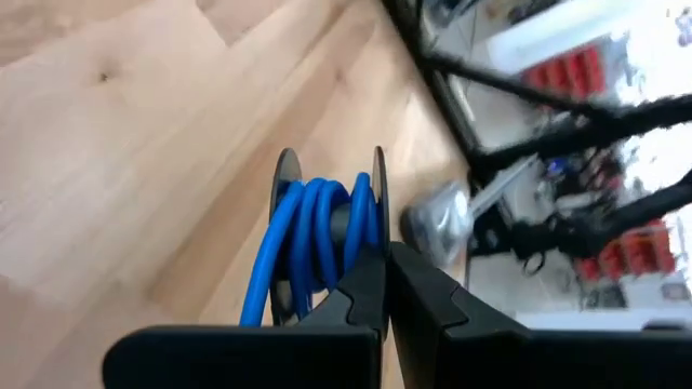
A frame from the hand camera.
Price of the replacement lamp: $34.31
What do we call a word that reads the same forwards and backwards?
A palindrome

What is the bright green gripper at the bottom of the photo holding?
The gripper is black, not green; it holds a spool.

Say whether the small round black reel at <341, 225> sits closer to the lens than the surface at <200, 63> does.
yes

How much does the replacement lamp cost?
The replacement lamp costs $34.31.

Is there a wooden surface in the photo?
Yes, a light wooden surface is visible.

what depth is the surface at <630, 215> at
67.6 cm

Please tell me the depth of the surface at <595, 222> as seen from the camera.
68.9 cm

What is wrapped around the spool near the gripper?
A blue cord

